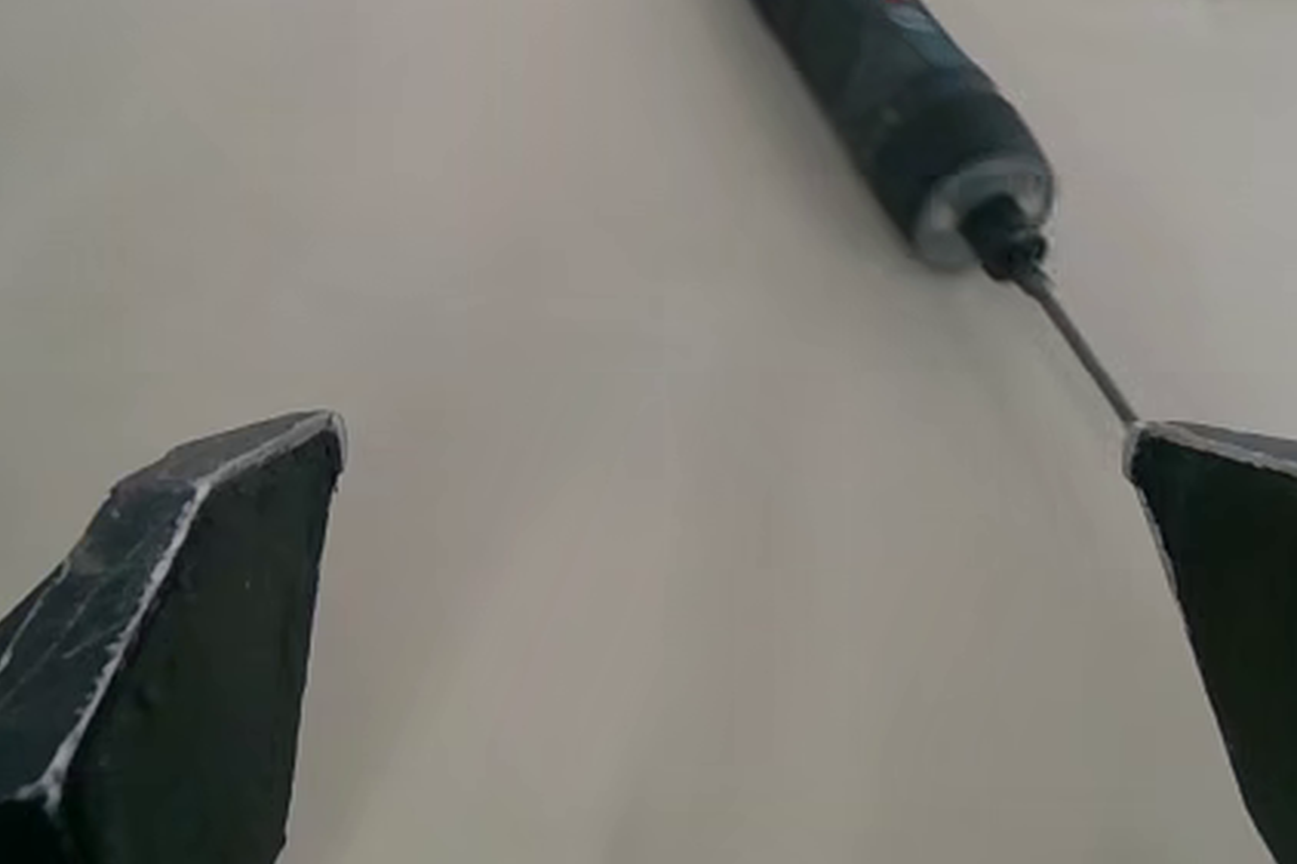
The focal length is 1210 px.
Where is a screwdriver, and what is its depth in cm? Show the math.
Pixel: (954, 167)
Endpoints: (874, 189), (1007, 100)
Apparent size = sqrt((1007 - 874)^2 + (189 - 100)^2) = 160 px
Physical size: about 3.8 cm
Distance from the camera = focal length * physical size / apparent size = 1210 * 3.8 / 160 = 28.7 cm
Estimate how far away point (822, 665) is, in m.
0.205
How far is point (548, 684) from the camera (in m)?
0.201
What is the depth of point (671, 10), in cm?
35.7
